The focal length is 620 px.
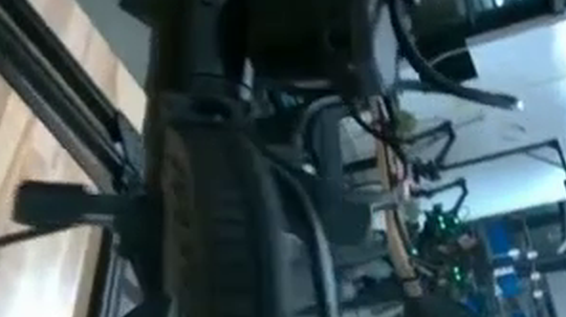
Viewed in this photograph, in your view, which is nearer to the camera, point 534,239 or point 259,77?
point 259,77

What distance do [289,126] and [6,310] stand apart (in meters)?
0.38

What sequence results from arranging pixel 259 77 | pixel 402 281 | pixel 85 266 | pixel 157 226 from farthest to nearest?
pixel 402 281, pixel 85 266, pixel 259 77, pixel 157 226

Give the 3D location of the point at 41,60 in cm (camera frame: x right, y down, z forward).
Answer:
(-26.9, -10.9, 68.6)

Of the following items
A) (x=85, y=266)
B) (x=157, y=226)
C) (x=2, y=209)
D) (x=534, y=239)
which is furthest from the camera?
(x=534, y=239)

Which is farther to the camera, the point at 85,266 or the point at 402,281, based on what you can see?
the point at 402,281

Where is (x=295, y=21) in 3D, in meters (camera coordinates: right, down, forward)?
(0.005, -0.066, 0.310)

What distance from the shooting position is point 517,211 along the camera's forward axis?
485.9cm

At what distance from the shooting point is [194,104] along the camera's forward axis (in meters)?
0.31

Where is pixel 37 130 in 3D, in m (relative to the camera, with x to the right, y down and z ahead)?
(-0.268, -0.030, 0.669)

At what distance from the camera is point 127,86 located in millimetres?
879

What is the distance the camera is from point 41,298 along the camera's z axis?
59.7 centimetres

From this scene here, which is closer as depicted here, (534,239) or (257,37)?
(257,37)

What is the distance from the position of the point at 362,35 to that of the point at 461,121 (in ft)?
16.06

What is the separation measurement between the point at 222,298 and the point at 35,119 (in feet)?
1.76

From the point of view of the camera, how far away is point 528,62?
5.05m

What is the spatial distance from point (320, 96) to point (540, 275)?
497.1 centimetres

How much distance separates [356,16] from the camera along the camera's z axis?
0.30 m

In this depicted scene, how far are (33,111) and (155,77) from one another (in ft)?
1.32

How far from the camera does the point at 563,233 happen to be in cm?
480.0

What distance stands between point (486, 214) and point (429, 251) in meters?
1.04

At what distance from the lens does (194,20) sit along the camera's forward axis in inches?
12.71

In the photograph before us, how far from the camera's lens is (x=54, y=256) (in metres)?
0.64
